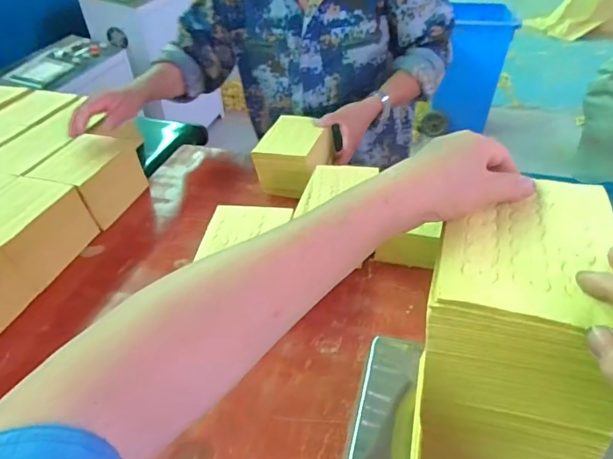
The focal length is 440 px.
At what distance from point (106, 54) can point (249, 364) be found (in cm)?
215.8

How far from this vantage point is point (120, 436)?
0.717 feet

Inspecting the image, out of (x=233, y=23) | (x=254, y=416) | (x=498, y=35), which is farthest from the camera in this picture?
(x=498, y=35)

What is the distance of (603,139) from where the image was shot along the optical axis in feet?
7.18

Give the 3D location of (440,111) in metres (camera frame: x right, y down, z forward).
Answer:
(0.811, -0.712, 2.648)

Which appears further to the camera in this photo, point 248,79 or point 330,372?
point 248,79

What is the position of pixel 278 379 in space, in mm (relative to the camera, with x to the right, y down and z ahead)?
(-37, 200, 590)

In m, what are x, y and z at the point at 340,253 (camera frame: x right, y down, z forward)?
(0.022, 0.015, 0.280)

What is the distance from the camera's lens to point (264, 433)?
53.6 centimetres

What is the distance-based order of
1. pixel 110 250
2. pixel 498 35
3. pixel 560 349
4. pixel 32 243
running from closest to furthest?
pixel 560 349, pixel 32 243, pixel 110 250, pixel 498 35

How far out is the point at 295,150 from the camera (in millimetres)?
836

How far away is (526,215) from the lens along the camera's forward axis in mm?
330

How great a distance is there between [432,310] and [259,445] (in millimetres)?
350

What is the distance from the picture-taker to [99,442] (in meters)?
0.20

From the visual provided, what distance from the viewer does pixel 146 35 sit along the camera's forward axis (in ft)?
7.19

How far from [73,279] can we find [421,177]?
0.68 m

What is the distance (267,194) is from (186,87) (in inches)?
13.45

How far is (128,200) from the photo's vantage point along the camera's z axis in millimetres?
899

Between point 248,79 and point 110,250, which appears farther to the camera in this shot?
point 248,79

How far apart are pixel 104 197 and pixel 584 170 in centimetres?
238.9

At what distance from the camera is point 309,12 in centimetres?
93.2

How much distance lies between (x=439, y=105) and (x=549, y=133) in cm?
63.0

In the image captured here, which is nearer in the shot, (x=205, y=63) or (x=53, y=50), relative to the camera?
(x=205, y=63)
